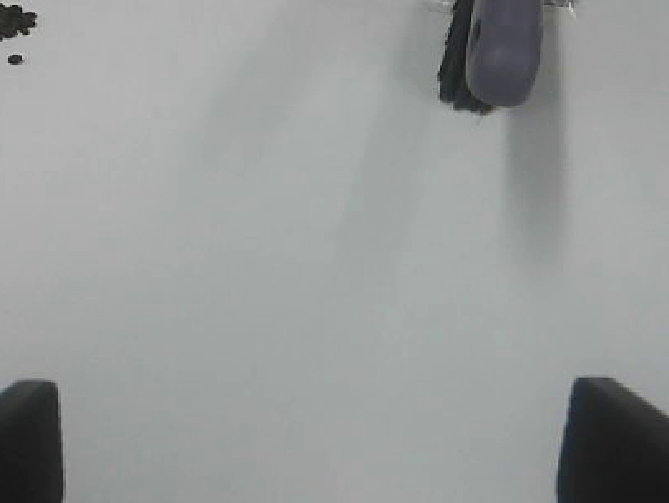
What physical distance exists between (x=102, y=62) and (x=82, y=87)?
2.5 cm

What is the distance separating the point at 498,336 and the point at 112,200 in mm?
210

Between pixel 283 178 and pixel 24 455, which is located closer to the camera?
pixel 24 455

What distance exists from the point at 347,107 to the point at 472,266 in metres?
0.129

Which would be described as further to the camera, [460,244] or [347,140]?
[347,140]

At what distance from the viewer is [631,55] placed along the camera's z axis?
0.524 meters

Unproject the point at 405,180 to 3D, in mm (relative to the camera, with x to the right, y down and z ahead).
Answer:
(39, -39, 453)

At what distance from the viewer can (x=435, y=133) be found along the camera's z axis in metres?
0.476

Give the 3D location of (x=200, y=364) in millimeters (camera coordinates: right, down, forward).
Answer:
(-62, 52, 381)

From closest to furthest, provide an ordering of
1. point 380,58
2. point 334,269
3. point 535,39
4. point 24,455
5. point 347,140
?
1. point 24,455
2. point 535,39
3. point 334,269
4. point 347,140
5. point 380,58

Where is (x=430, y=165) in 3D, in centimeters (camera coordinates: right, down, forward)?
(5.3, -4.8, 46.1)

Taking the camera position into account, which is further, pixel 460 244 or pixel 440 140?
pixel 440 140

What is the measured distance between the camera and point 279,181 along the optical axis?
44.9 cm

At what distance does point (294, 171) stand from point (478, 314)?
0.419 ft

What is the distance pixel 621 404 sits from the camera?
109 millimetres

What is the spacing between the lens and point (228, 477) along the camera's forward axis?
0.350 m

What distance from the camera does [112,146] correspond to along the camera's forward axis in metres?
0.459

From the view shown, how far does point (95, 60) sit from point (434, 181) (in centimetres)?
22.0

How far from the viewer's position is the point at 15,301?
397 millimetres

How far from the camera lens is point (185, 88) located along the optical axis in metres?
0.490

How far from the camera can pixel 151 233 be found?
42.4cm

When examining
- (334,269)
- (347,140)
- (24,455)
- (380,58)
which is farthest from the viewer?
(380,58)

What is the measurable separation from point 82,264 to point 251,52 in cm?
18.1
